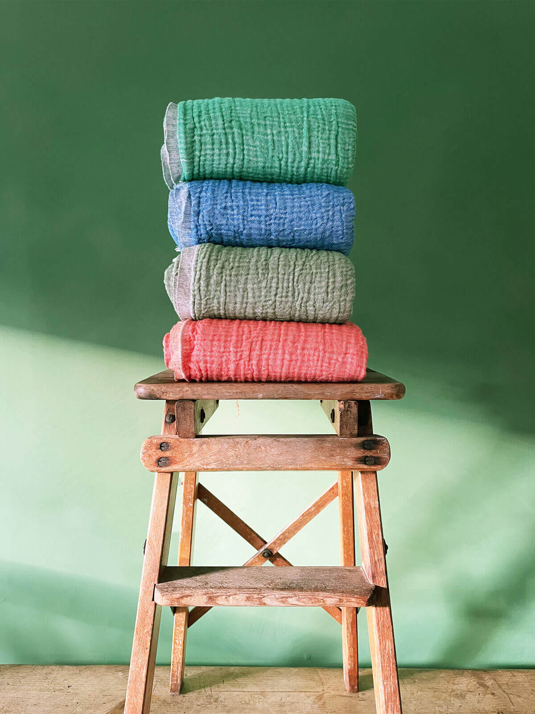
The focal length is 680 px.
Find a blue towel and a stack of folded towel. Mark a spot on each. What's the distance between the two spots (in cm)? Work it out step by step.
Blue towel: pixel (262, 214), depth ≈ 95.2 cm
Stack of folded towel: pixel (262, 240), depth ≈ 96.7 cm
Difference across the image ≈ 3.3 cm
Depth difference = 96.7 − 95.2 = 1.5 cm
Total distance = √(difference across the image² + depth difference²) = √(3.3² + 1.5²) = 3.6 cm
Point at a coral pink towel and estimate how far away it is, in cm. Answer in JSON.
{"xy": [265, 350], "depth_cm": 92.5}
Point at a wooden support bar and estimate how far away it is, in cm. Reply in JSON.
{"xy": [263, 453], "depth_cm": 94.7}
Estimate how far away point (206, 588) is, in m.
0.92
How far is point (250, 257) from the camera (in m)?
0.95
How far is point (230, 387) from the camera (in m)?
0.92
